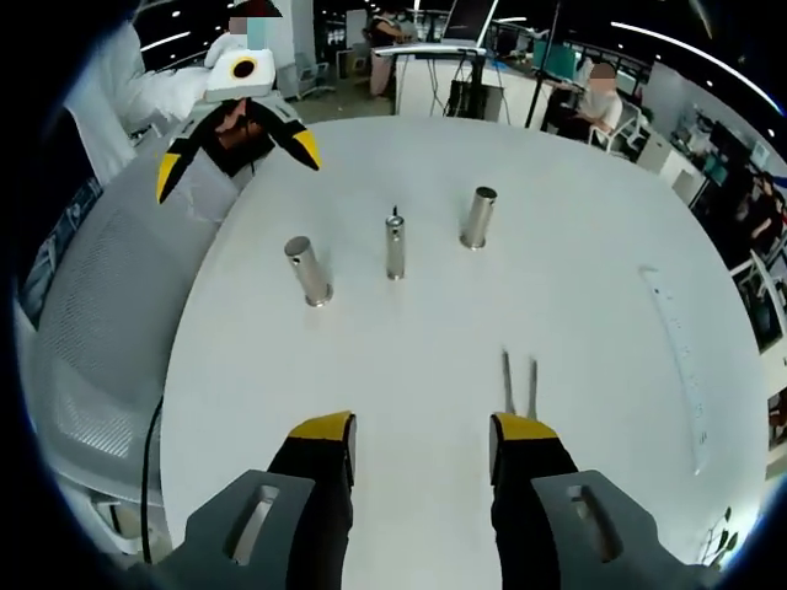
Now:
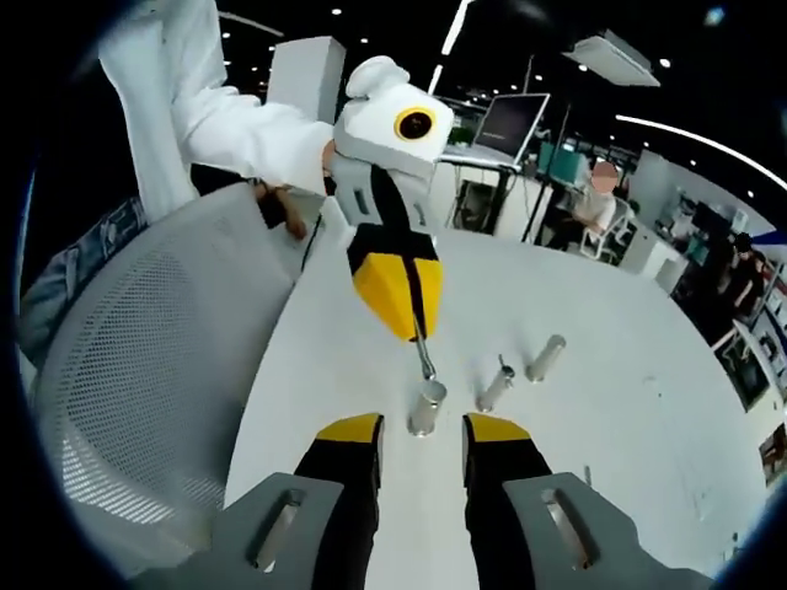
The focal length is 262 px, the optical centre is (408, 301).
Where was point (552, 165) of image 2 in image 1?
[546, 60]
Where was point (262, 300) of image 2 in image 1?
[208, 215]
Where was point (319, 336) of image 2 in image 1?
[250, 231]
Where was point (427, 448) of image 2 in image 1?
[326, 321]
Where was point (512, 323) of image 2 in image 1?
[458, 192]
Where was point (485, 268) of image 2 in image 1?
[440, 145]
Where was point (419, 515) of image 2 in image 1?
[307, 397]
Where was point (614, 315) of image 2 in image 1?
[604, 196]
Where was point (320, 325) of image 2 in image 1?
[254, 222]
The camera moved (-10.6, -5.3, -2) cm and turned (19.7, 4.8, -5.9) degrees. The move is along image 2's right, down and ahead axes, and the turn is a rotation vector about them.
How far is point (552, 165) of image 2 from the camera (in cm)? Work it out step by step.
Same point in image 1: (546, 60)
Lens distortion: too large to triangulate
Estimated depth ≈ 142.5 cm
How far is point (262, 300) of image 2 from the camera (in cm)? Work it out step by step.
Same point in image 1: (208, 215)
Lens distortion: too large to triangulate
Estimated depth ≈ 29.6 cm
